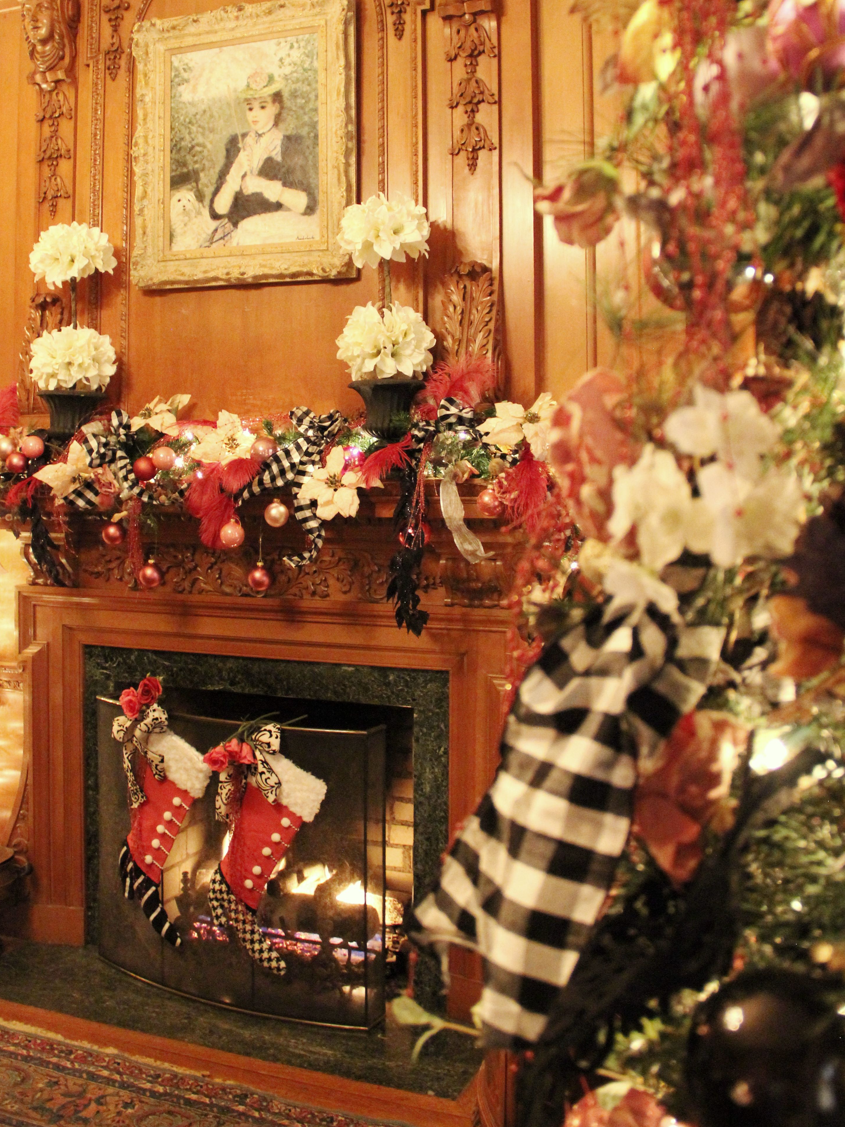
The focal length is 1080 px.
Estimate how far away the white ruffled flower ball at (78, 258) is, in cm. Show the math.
Endpoints: (29, 258), (116, 259)
True size: about 28.7 cm
Apparent size = sqrt((116 - 29)^2 + (259 - 258)^2) = 87 px
Depth = focal length * true size / apparent size = 1080 * 28.7 / 87 = 356.3 cm
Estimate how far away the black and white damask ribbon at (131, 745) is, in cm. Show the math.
Endpoints: (122, 713), (144, 801)
True size: about 27.8 cm
Apparent size = sqrt((144 - 122)^2 + (801 - 713)^2) = 91 px
Depth = focal length * true size / apparent size = 1080 * 27.8 / 91 = 329.9 cm
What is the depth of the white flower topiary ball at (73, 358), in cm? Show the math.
Endpoints: (30, 361), (116, 360)
True size: about 27.8 cm
Apparent size = sqrt((116 - 30)^2 + (361 - 360)^2) = 86 px
Depth = focal length * true size / apparent size = 1080 * 27.8 / 86 = 349.1 cm
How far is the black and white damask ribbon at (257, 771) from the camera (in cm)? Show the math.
Endpoints: (246, 723), (231, 829)
True size: about 31.0 cm
Apparent size = sqrt((246 - 231)^2 + (829 - 723)^2) = 107 px
Depth = focal length * true size / apparent size = 1080 * 31.0 / 107 = 312.9 cm
